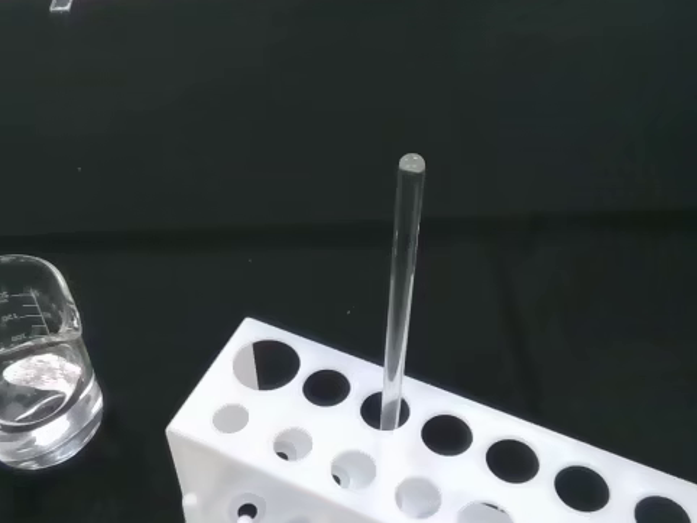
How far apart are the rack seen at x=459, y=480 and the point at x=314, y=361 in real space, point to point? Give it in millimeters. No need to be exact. 85
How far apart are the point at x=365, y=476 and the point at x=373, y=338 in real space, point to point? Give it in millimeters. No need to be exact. 157
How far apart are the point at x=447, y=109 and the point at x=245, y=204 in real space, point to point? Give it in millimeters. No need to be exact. 184
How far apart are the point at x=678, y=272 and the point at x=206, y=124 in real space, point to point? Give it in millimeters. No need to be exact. 351
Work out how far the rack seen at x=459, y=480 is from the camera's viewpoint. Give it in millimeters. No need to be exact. 364
